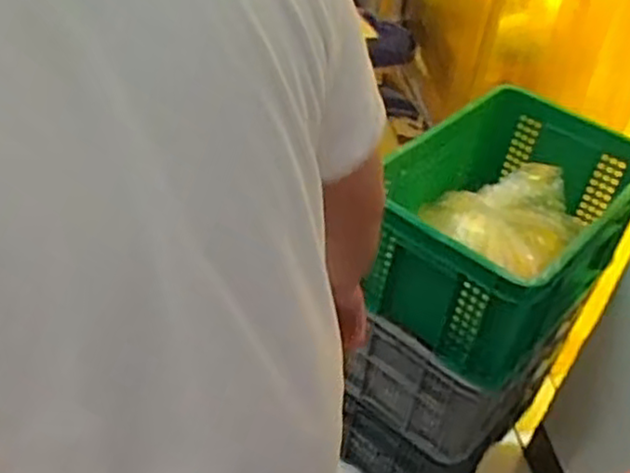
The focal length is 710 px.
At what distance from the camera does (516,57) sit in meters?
2.299

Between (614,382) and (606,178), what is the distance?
0.420 meters

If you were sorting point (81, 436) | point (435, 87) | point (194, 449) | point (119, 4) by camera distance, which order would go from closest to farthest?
1. point (119, 4)
2. point (81, 436)
3. point (194, 449)
4. point (435, 87)

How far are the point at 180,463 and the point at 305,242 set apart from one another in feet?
0.633

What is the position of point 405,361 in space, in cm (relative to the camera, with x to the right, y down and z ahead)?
(16.0, 22.3, 126.8)

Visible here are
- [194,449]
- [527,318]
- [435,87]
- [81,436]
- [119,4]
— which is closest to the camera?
[119,4]

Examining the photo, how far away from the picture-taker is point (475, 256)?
1.053 m

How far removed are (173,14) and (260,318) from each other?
0.752 feet

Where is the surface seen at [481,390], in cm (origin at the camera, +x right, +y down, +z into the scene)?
(28.1, 26.0, 121.1)

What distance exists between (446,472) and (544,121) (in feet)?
2.294

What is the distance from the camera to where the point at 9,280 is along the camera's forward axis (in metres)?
0.407

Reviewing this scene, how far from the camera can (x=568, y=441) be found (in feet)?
4.530

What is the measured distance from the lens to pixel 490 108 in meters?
1.324

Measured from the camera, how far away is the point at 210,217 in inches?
18.01

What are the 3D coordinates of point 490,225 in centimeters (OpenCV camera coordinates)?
(31.8, -1.9, 130.0)

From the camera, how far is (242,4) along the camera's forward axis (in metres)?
0.430

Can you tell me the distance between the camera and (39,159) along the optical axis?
0.399 m

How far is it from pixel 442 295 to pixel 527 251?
0.240 metres

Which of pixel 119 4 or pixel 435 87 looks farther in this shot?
pixel 435 87

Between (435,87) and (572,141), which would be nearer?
(572,141)

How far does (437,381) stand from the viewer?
1238 millimetres

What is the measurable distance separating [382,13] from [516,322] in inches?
67.30

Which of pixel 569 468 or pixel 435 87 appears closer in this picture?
pixel 569 468
